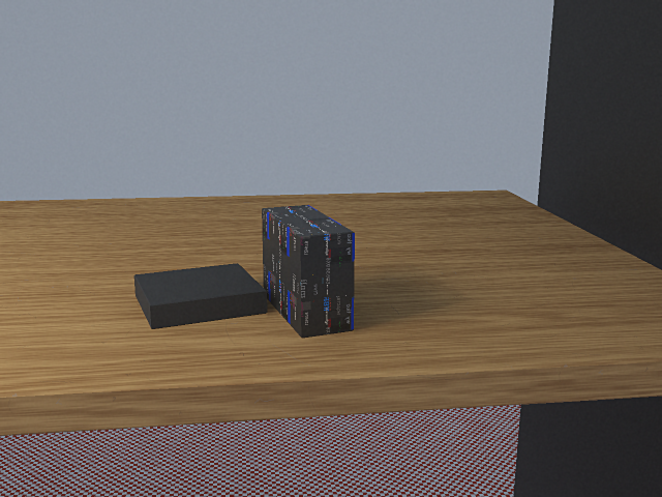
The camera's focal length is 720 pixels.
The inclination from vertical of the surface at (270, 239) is 0 degrees.
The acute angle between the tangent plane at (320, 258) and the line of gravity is 0 degrees.
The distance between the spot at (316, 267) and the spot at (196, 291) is 11cm.
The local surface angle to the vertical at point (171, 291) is 90 degrees.
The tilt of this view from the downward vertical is 75 degrees.
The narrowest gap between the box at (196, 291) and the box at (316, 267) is 1cm.
